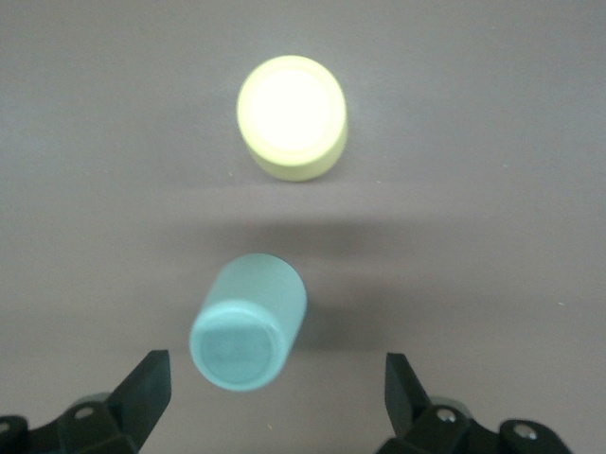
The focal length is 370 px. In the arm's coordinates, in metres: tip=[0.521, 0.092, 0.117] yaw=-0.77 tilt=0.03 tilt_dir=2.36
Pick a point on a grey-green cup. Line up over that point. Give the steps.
Grey-green cup: pixel (248, 324)
Spot straight below the gripper: (289, 317)
Error right in the picture ≈ -0.022 m
Error up in the picture ≈ 0.001 m
Picture right, in the arm's axes = (cos(yaw), sin(yaw)) = (cos(-0.77), sin(-0.77)) = (0.718, -0.696)
Picture up, in the arm's axes = (-sin(yaw), cos(yaw)) = (0.696, 0.718)
Move = error right * picture right + error up * picture up = -0.022 * (0.718, -0.696) + 0.001 * (0.696, 0.718) = (-0.015, 0.016) m
Target = tip + move = (0.521, 0.092) + (-0.015, 0.016) = (0.506, 0.108) m
Length of the move = sqrt((-0.015)^2 + 0.016^2) = 0.022 m
Lined up before the move (within 0.02 m)? 0.022 >= 0.02, so no
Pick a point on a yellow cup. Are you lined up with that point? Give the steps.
Yellow cup: pixel (293, 115)
Spot straight below the gripper: (289, 317)
Error right in the picture ≈ 0.005 m
Error up in the picture ≈ 0.113 m
Picture right, in the arm's axes = (cos(yaw), sin(yaw)) = (cos(-0.77), sin(-0.77)) = (0.718, -0.696)
Picture up, in the arm's axes = (-sin(yaw), cos(yaw)) = (0.696, 0.718)
Move = error right * picture right + error up * picture up = 0.005 * (0.718, -0.696) + 0.113 * (0.696, 0.718) = (0.082, 0.078) m
Target = tip + move = (0.521, 0.092) + (0.082, 0.078) = (0.603, 0.170) m
Length of the move = sqrt(0.082^2 + 0.078^2) = 0.113 m
Lined up (within 0.02 m)? 0.113 >= 0.02, so no
